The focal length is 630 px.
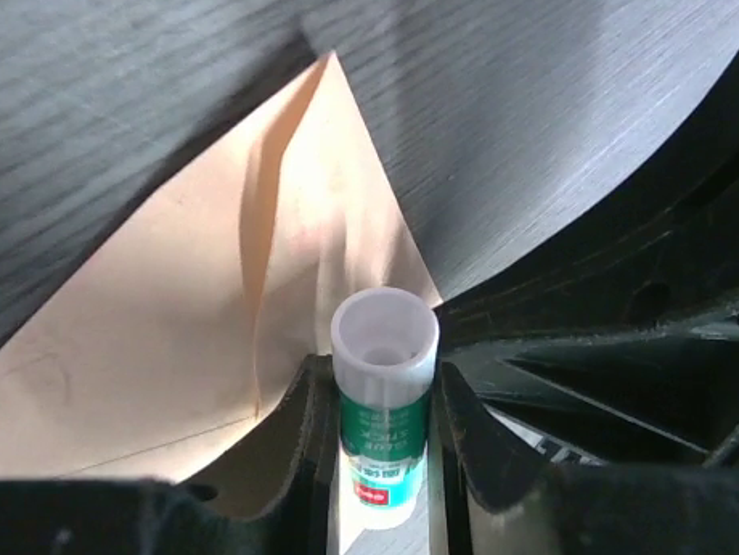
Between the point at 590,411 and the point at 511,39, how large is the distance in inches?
3.56

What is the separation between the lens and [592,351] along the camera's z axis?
0.431 ft

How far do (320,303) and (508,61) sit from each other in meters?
0.071

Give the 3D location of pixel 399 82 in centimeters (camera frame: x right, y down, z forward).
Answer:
(0.6, -3.8, 12.3)

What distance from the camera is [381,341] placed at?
0.112 m

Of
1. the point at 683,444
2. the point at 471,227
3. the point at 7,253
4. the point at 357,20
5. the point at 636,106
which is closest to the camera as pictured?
the point at 7,253

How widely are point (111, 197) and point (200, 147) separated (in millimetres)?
15

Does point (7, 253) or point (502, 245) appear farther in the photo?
point (502, 245)

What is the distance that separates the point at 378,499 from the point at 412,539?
0.484 ft

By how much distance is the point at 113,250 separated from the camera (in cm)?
9.7

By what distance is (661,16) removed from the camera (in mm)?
193

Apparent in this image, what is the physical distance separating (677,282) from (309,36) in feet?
0.239

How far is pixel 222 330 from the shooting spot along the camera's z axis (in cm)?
12.1

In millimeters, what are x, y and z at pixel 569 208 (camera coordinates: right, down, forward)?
(70, -24, 217)

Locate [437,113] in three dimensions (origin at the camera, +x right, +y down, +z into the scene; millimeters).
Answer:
(15, -36, 137)

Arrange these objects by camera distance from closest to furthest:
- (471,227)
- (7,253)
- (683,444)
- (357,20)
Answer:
(7,253), (357,20), (683,444), (471,227)

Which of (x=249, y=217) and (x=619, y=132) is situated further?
(x=619, y=132)

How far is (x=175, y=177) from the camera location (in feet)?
0.319

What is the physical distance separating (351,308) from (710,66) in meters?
0.215

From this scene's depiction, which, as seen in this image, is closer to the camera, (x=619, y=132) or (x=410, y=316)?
(x=410, y=316)

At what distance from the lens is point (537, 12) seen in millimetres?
145

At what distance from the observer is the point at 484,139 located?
0.511 feet

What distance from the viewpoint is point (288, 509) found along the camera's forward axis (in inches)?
2.85
